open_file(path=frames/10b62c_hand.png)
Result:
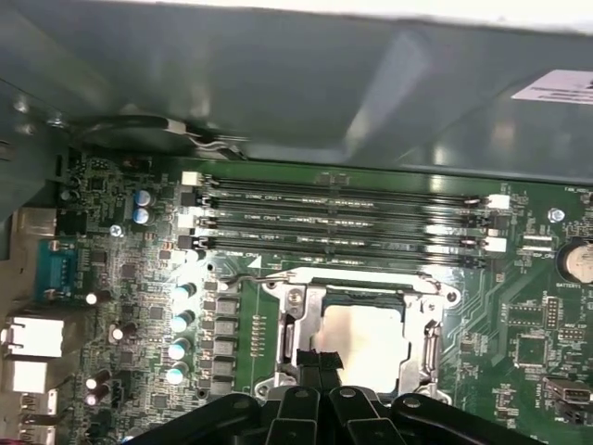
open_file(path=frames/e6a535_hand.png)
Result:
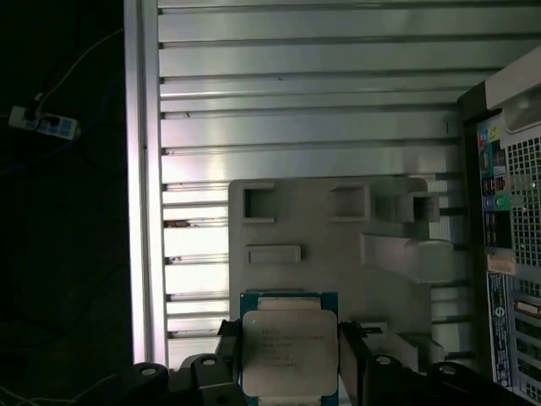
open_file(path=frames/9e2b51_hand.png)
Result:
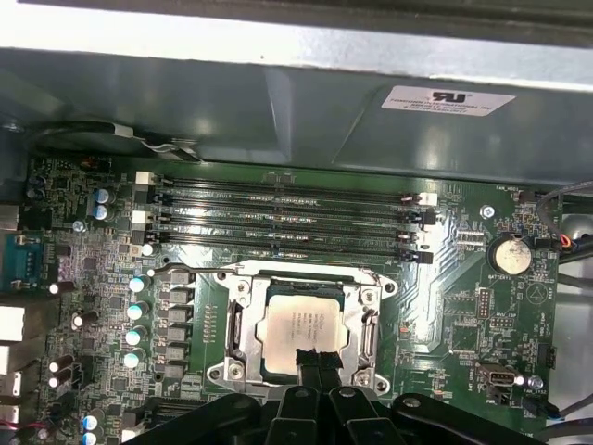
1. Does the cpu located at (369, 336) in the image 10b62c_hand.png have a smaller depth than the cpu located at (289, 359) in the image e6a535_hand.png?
No.
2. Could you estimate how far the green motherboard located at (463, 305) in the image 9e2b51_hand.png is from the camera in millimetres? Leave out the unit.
208
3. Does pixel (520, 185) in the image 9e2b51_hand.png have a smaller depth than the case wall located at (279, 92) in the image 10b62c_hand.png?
No.
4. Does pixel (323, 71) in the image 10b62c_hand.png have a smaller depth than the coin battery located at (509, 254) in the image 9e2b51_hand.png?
Yes.
